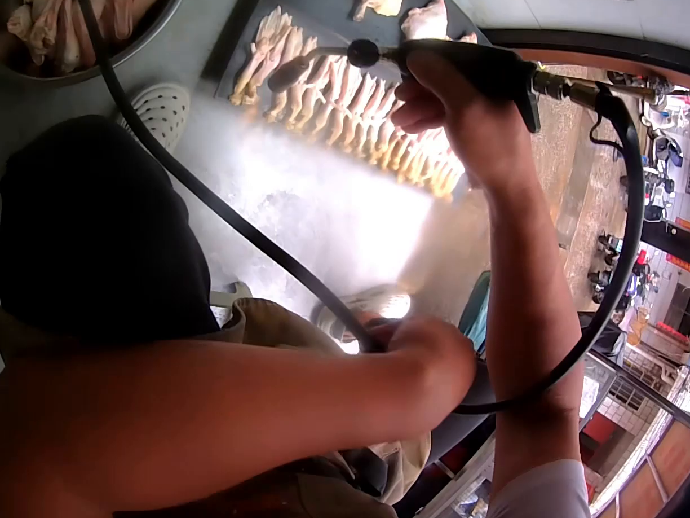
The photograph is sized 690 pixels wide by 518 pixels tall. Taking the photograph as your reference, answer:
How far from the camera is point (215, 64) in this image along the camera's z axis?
0.502m

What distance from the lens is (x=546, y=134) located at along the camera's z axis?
244.9 centimetres

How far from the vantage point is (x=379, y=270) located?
0.925 metres

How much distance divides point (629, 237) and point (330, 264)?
0.706 metres

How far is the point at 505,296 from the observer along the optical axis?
0.263m

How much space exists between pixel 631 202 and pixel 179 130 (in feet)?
1.848

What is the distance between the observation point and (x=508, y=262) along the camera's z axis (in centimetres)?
24.9

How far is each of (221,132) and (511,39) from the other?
0.908 m

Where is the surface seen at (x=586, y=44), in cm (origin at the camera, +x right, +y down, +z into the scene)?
(69.4, -58.7, 65.4)

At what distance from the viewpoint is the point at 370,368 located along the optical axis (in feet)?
0.614

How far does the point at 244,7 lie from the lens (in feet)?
1.529

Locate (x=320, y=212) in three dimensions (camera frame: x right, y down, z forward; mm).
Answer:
(-53, -103, 758)

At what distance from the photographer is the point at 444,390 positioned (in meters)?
0.210

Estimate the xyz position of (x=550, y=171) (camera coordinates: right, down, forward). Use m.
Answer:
(1.896, -0.781, 2.706)

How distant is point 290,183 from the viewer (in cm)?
69.6
